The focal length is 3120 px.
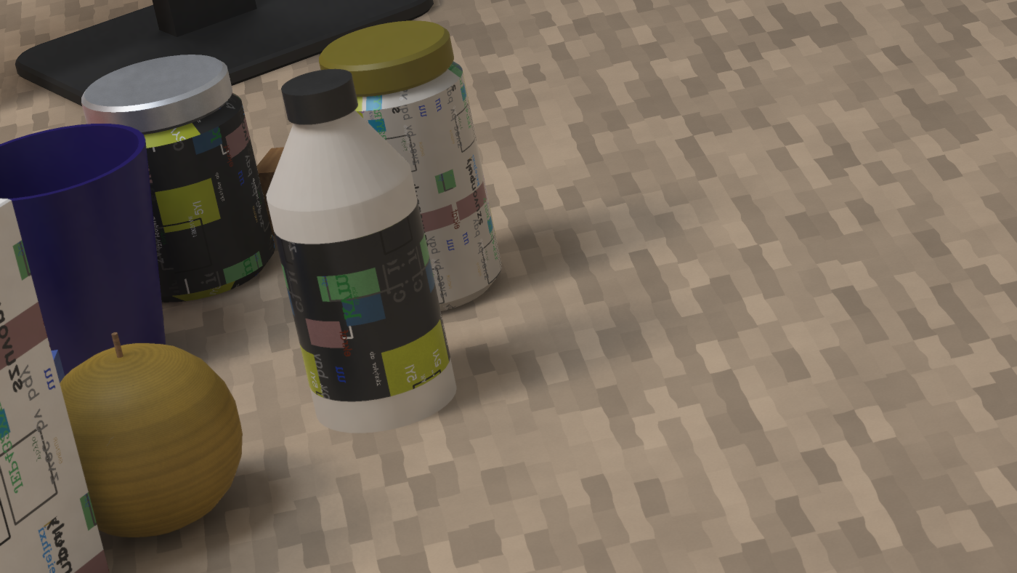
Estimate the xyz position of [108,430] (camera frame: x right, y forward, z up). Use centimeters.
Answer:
(-15.7, 122.8, -5.7)

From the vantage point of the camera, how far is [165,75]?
1495 mm

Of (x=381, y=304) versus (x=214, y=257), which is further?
(x=214, y=257)

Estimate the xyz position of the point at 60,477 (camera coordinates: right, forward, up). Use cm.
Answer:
(-17.3, 120.8, -7.4)

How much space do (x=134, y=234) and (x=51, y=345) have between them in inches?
2.50

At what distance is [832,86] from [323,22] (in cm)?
36.3

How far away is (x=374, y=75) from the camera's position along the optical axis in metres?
1.383

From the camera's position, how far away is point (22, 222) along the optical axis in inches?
54.06

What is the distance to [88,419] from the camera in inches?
48.50

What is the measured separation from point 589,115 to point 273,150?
0.571 ft

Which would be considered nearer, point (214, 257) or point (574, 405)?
point (574, 405)

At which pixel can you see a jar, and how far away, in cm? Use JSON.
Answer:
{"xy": [192, 170], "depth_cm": 147.1}

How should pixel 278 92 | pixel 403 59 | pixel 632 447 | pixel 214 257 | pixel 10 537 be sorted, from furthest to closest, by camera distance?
1. pixel 278 92
2. pixel 214 257
3. pixel 403 59
4. pixel 632 447
5. pixel 10 537

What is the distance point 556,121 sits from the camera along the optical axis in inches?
64.46

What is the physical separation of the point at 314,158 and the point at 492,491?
0.518 ft

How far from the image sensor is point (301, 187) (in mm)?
1289

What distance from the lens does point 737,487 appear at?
121.5cm

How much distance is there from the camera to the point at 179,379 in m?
1.242

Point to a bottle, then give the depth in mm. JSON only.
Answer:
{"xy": [356, 265], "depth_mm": 1294}
